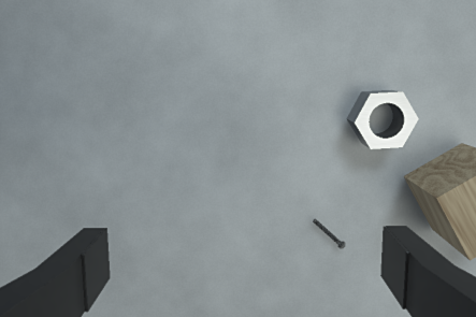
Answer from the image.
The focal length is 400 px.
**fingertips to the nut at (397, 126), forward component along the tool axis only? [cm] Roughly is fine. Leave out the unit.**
10

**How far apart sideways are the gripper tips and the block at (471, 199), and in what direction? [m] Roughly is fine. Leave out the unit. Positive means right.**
+0.12

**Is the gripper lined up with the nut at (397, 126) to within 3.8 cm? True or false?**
false

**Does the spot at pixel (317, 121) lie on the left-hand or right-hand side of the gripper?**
right

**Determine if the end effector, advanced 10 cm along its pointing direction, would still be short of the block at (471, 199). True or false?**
false

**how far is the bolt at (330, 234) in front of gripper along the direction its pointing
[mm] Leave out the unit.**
105

